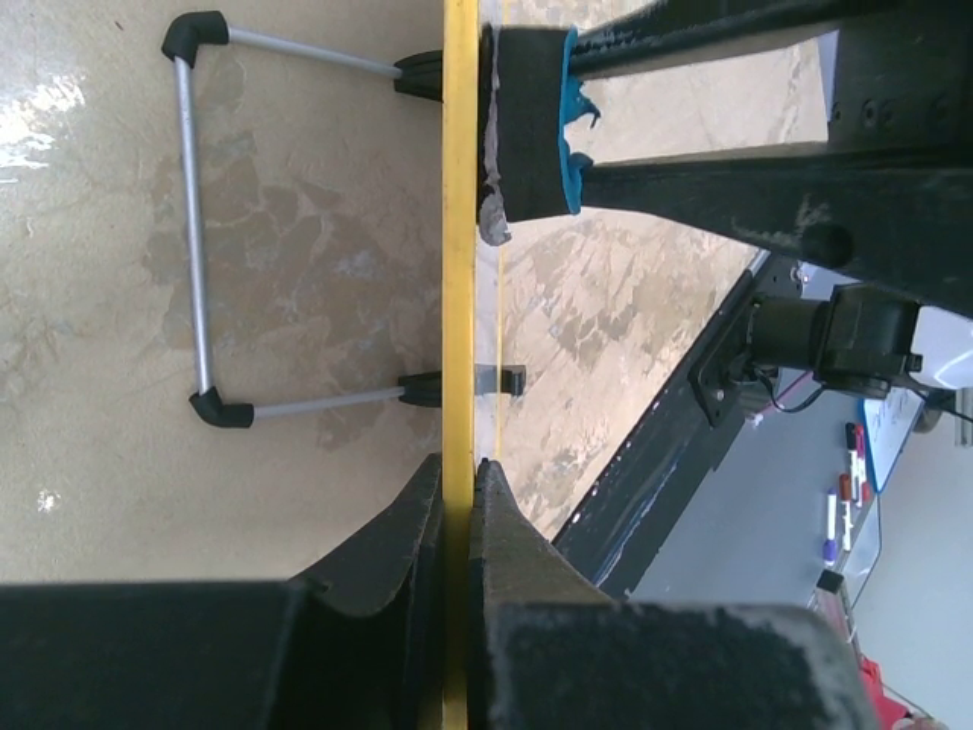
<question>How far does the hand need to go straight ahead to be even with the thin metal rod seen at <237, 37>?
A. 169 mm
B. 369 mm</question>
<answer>A</answer>
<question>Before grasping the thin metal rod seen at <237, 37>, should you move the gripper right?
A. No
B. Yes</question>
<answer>A</answer>
